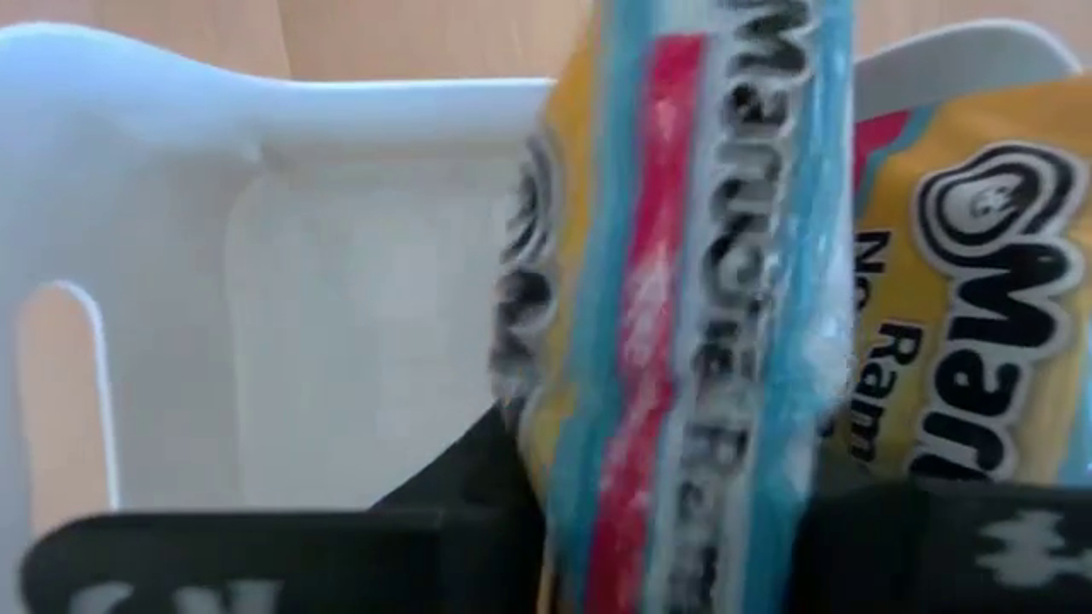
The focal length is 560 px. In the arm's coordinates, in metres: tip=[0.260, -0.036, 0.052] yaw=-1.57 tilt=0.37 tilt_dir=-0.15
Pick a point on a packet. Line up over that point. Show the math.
Packet: pixel (673, 348)
Spot straight below the gripper: (600, 402)
Offset right in the image ≈ 0.000 m
Offset up in the image ≈ 0.014 m
Image right, in the arm's axes = (cos(yaw), sin(yaw)) = (cos(-1.57), sin(-1.57)) = (0.001, -1.000)
Image up, in the arm's axes = (-sin(yaw), cos(yaw)) = (1.000, 0.001)
Move = offset right · image right + offset up · image up = 0.000 · (0.001, -1.000) + 0.014 · (1.000, 0.001) = (0.014, 0.000) m
Target = tip + move = (0.260, -0.036) + (0.014, 0.000) = (0.274, -0.036) m
Length of the move = √(0.014² + 0.000²) = 0.014 m
Lined up already (within 0.02 m)? 0.014 < 0.02, so yes
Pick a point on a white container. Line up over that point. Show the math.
White container: pixel (256, 214)
Spot straight below the gripper: (600, 402)
Offset right in the image ≈ -0.088 m
Offset up in the image ≈ 0.044 m
Image right, in the arm's axes = (cos(yaw), sin(yaw)) = (cos(-1.57), sin(-1.57)) = (0.001, -1.000)
Image up, in the arm's axes = (-sin(yaw), cos(yaw)) = (1.000, 0.001)
Move = offset right · image right + offset up · image up = -0.088 · (0.001, -1.000) + 0.044 · (1.000, 0.001) = (0.044, 0.088) m
Target = tip + move = (0.260, -0.036) + (0.044, 0.088) = (0.304, 0.052) m
Length of the move = √(0.044² + 0.088²) = 0.098 m
Lined up already (within 0.02 m)? 0.098 ≥ 0.02, so no
